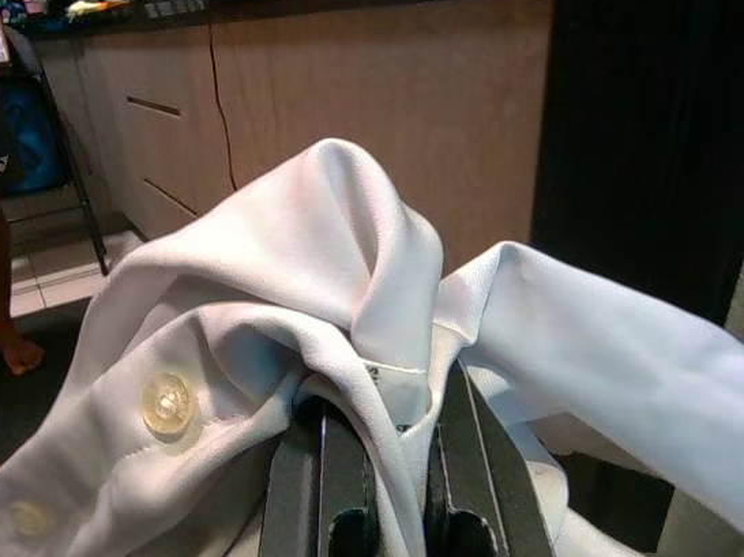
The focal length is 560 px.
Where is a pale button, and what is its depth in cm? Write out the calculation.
Position in the image: (166, 399)
Endpoints: (168, 375), (168, 436)
Span in the image = 436 - 375 = 61 px
Physical span: about 1.0 cm
Depth = focal length * physical span / span in the image = 560 * 1.0 / 61 = 9.2 cm
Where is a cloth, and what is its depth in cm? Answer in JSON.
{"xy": [303, 286], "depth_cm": 8.6}
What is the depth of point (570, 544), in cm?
9.2
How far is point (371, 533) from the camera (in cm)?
6.6
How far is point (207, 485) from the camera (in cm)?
8.8
